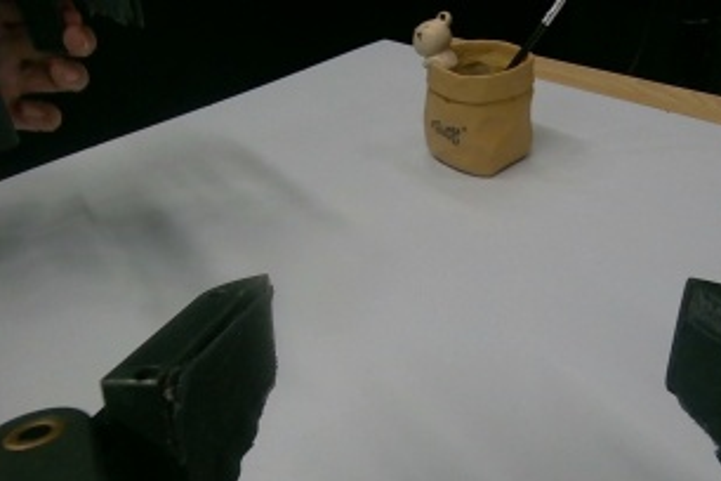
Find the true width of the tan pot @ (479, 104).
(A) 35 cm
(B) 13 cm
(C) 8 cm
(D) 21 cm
(C) 8 cm
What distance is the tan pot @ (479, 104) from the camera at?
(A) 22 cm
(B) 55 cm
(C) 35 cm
(C) 35 cm
